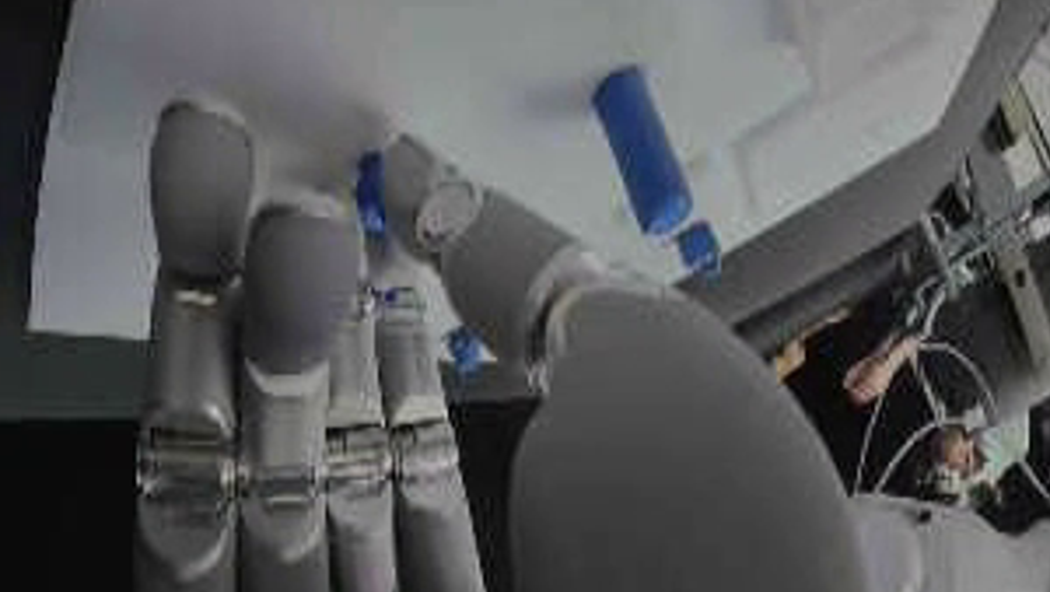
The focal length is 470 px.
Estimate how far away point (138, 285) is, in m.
0.15
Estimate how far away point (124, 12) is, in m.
0.07
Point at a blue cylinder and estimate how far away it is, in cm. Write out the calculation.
Pixel: (656, 190)
Endpoints: (613, 75), (672, 229)
Size in pixels = sqrt((672 - 613)^2 + (229 - 75)^2) = 165 px
True size: about 4.1 cm
Depth = focal length * true size / size in pixels = 470 * 4.1 / 165 = 11.7 cm
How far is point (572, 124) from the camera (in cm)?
15.3
